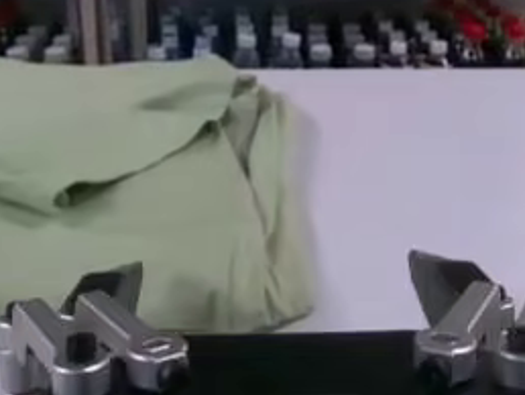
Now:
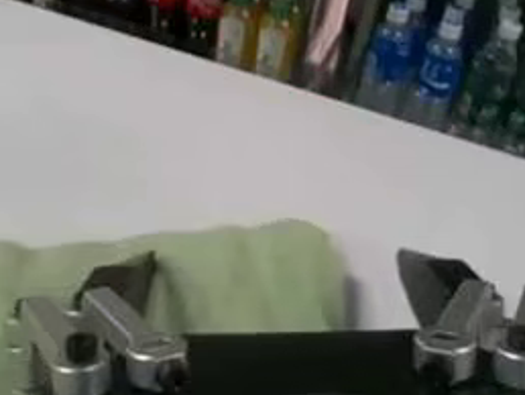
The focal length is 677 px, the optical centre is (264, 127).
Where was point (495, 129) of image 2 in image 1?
hidden
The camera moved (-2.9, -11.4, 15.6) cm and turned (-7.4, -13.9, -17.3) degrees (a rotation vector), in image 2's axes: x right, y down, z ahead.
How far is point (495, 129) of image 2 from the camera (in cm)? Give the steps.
Same point in image 1: hidden, so can't triangulate
Depth by eye ≈ 92.0 cm
